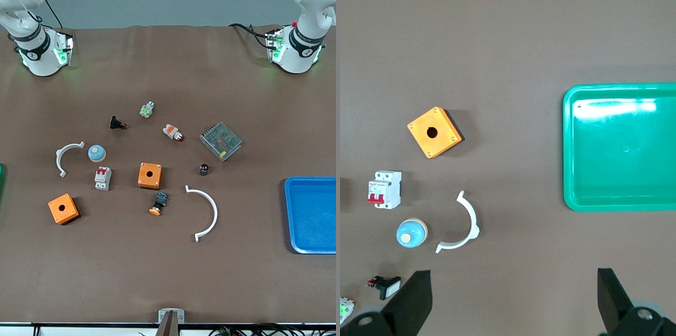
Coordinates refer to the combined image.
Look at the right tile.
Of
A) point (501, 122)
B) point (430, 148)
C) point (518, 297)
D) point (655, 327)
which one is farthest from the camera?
point (518, 297)

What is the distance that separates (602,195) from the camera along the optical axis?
1.990 feet

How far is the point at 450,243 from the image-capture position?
655 mm

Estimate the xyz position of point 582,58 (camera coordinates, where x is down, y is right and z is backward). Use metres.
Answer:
(-0.230, 0.157, -0.581)

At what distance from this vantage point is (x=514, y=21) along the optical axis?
58.8 cm

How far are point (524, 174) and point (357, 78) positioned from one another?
0.415 metres

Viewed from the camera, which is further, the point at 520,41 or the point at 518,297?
the point at 518,297

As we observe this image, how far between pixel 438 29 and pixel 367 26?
0.151 m

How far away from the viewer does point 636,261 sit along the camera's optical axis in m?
0.617

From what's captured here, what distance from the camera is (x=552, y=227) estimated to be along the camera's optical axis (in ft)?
2.063

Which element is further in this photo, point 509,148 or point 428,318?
point 428,318

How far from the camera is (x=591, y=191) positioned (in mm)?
610

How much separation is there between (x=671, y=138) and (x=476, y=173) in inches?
16.96

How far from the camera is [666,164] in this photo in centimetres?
58.6

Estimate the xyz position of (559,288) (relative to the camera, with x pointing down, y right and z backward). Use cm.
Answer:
(27.9, 12.0, -64.3)

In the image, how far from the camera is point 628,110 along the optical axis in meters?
0.583

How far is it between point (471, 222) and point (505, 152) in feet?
0.582
